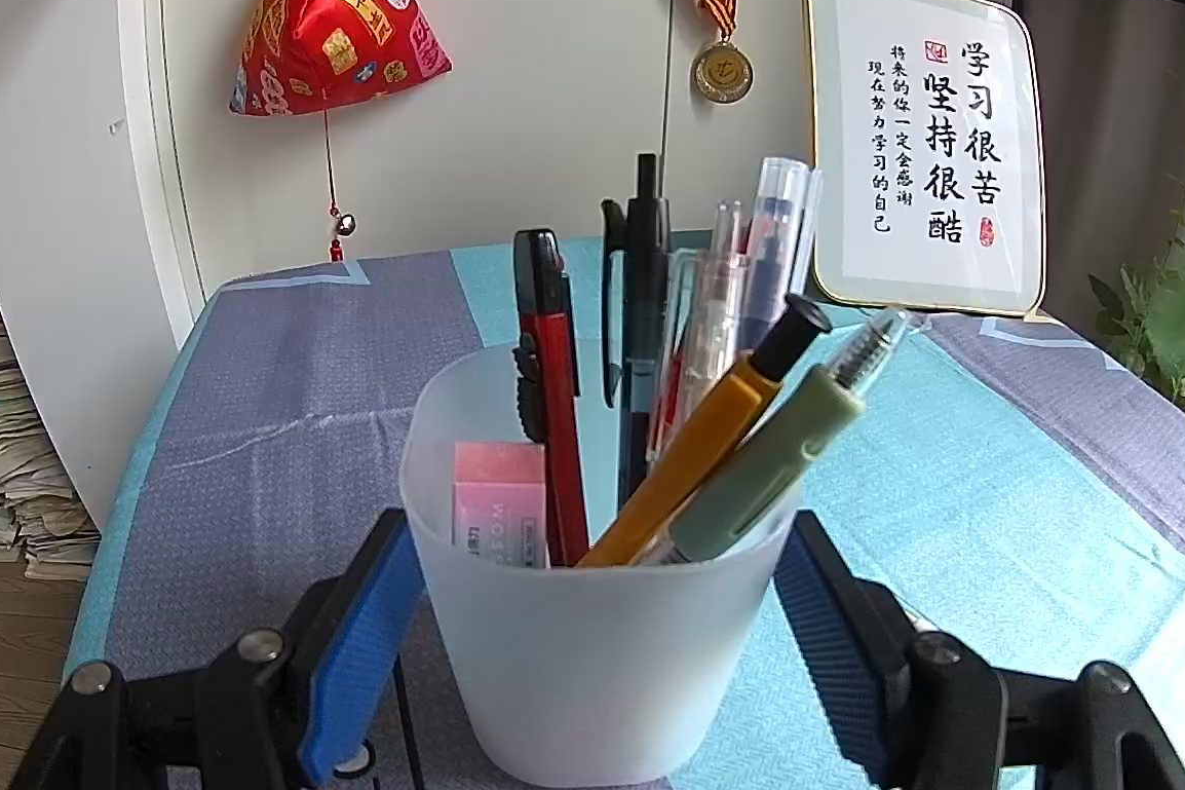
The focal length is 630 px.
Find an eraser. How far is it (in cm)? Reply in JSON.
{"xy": [497, 484], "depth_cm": 12.9}
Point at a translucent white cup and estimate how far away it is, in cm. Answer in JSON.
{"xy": [594, 678], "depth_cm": 9.9}
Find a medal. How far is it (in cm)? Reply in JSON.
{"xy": [725, 75], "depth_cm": 62.7}
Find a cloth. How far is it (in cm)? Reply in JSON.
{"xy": [1033, 502], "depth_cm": 22.9}
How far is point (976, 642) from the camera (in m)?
0.171
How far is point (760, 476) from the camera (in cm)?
9.8
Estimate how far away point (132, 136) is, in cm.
43.5
